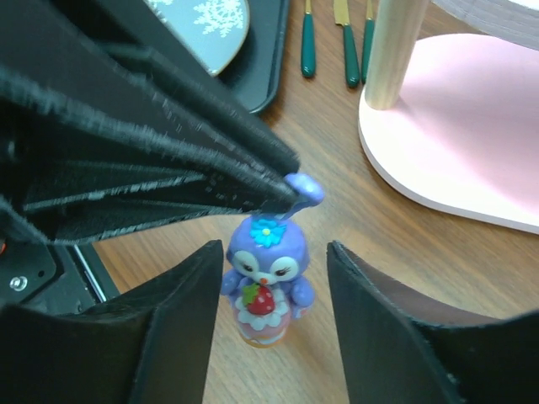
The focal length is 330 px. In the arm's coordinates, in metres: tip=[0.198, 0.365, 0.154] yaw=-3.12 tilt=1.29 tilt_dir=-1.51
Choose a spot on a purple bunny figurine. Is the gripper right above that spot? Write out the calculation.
Purple bunny figurine: at (263, 282)
Going straight down, the gripper lands at: (273, 247)
Error right in the picture: about -0.004 m
Error up in the picture: about -0.016 m
Picture right, in the arm's axes = (cos(yaw), sin(yaw)) = (cos(-3.12), sin(-3.12)) = (-1.000, -0.022)
Picture up, in the arm's axes = (-sin(yaw), cos(yaw)) = (0.022, -1.000)
Move = error right * picture right + error up * picture up = -0.004 * (-1.000, -0.022) + (-0.016) * (0.022, -1.000) = (0.004, 0.016) m
Target = tip + move = (0.198, 0.365) + (0.004, 0.016) = (0.202, 0.381) m
Distance to move = sqrt(0.004^2 + 0.016^2) = 0.016 m
Lined up (within 0.02 m)? 0.016 < 0.02, so yes
